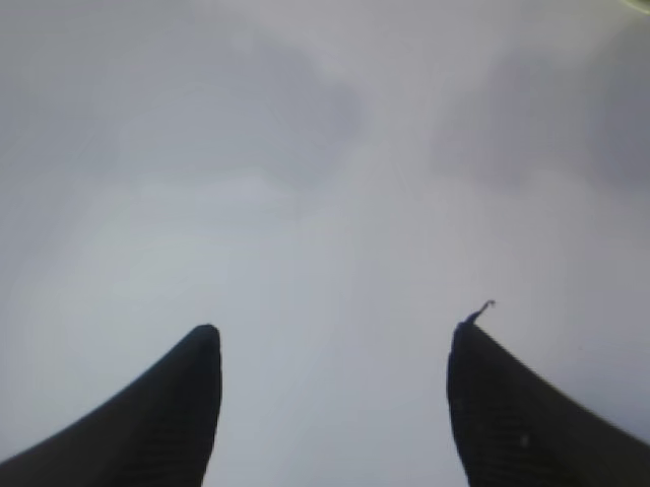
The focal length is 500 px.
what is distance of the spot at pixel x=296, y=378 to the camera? 266 mm.
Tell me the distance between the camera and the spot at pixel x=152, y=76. 241 mm.
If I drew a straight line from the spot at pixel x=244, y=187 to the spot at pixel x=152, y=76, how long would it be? 68 mm.
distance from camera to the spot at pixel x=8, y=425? 276 mm.
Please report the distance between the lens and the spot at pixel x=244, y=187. 249 mm.
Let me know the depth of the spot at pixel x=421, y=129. 241 mm.
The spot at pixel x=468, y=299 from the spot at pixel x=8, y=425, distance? 258 mm.
